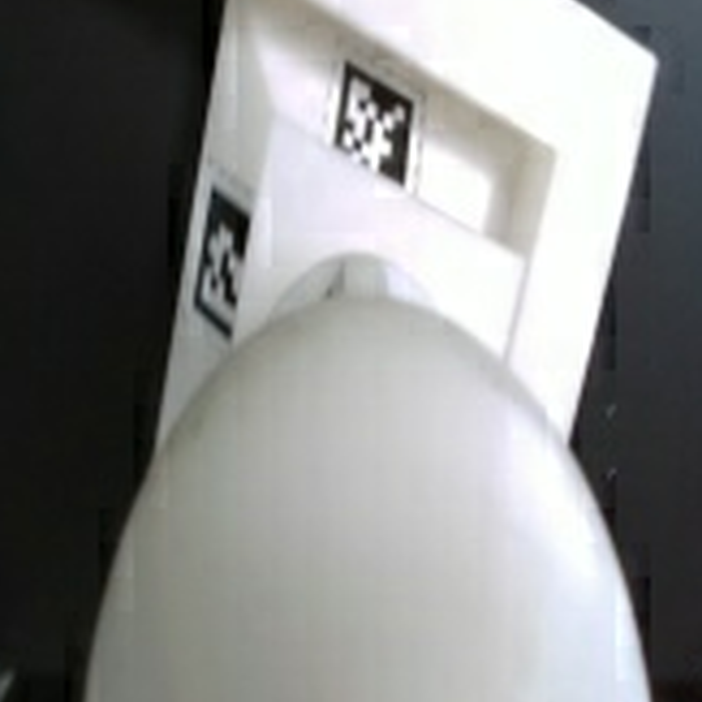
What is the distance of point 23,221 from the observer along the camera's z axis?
0.191 m

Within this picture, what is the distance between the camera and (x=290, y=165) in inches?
5.50

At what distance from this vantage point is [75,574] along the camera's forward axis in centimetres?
20.7

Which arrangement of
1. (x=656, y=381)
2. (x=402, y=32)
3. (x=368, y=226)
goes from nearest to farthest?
(x=368, y=226) < (x=402, y=32) < (x=656, y=381)

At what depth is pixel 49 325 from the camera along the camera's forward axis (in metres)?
0.196

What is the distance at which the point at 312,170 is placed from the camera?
0.140 meters

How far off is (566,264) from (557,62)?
0.097 ft

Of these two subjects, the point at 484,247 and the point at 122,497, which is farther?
the point at 122,497

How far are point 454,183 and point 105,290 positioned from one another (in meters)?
0.102

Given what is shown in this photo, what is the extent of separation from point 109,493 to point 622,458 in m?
0.162

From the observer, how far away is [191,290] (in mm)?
188

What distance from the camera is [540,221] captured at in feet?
0.595

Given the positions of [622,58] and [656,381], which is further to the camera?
[656,381]

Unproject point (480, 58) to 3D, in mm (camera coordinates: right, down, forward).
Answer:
(32, -41, 172)

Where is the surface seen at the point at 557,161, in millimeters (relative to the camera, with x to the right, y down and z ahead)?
(53, -27, 178)

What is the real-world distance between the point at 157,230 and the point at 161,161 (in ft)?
0.037

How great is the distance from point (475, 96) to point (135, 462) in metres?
0.116

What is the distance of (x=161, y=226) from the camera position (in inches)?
7.70

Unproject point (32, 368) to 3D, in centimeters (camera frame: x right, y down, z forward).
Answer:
(-9.4, 0.3, 19.7)

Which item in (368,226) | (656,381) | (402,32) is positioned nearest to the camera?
(368,226)

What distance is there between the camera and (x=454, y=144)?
0.191 m

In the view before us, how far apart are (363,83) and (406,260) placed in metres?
0.051

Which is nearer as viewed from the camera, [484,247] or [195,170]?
[484,247]
